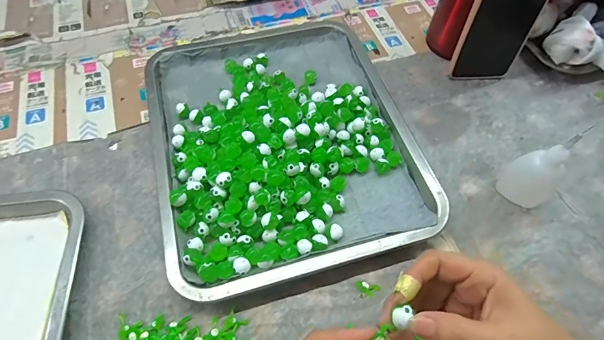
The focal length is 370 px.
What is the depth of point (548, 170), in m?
0.322
